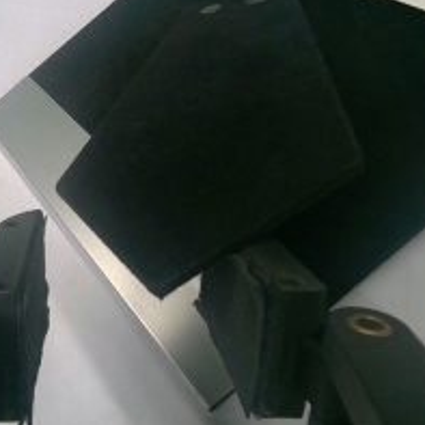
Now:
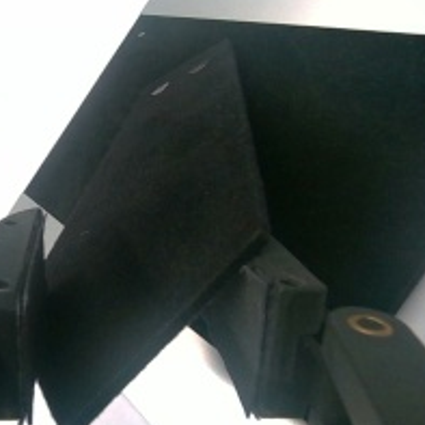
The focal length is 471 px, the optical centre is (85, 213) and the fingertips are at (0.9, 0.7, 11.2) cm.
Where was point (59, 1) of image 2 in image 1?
out of view
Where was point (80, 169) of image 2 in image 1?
[101, 68]
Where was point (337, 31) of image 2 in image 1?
[398, 4]
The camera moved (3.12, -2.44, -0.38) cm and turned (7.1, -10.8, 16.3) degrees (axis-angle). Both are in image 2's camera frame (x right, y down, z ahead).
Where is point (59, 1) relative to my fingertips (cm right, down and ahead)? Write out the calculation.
Same point in image 1: out of view, so can't triangulate
Depth by eye ≈ 29.8 cm
Right of the camera = (x − centre x) × depth ÷ focal length = (59 − 85) × 29.8 ÷ 471 = -1.6 cm
Down from the camera = (y − centre y) × depth ÷ focal length = (1 − 213) × 29.8 ÷ 471 = -13.4 cm
From the fingertips = (right, down, depth) − fingertips = (-1.6, -13.4, 29.8) − (0.9, 0.7, 11.2) = (-2.5, -14.1, 18.6) cm
If I closed now, would that point be between the fingertips? no
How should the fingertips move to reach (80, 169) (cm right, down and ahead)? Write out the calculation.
Same point in image 1: (101, 68)
Lens distortion: small
Corrected for the turn = (101, 68) rotated by (-7.1, 10.8, -16.3) degrees = (155, 116)
Shift in x = 155 − 80 = 75 px
Pixels from centre = 155 − 85 = 70 px
Depth = (focal length × move right − pixels from centre × move ahead) ÷ shift = (471 × 3.12 − 70 × (-0.38)) ÷ 75 = (1469.52 − (-26.6)) ÷ 75 = 1496.12 ÷ 75 = 19.9 cm
Right of the camera = (x − centre x) × depth ÷ focal length = (80 − 85) × 19.9 ÷ 471 = -0.2 cm
Down from the camera = (y − centre y) × depth ÷ focal length = (169 − 213) × 19.9 ÷ 471 = -1.9 cm
From the fingertips = (right, down, depth) − fingertips = (-0.2, -1.9, 19.9) − (0.9, 0.7, 11.2) = (-1.1, -2.6, 8.7) cm
If I closed now, would that point be between the fingertips? no
